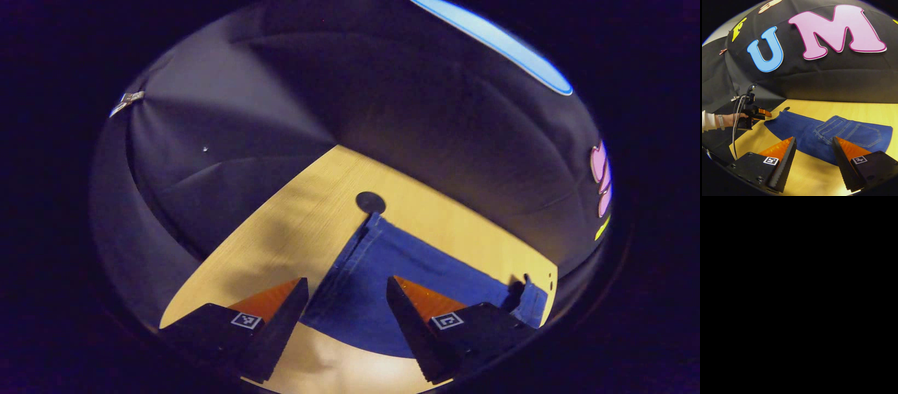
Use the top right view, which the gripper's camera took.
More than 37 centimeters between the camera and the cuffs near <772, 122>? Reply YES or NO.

YES

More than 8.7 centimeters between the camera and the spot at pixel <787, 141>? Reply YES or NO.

YES

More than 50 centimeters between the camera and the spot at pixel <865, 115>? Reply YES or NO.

NO

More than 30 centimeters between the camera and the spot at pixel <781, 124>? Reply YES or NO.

YES

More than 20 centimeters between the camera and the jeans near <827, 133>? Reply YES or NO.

YES

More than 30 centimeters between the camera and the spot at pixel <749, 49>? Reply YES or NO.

YES

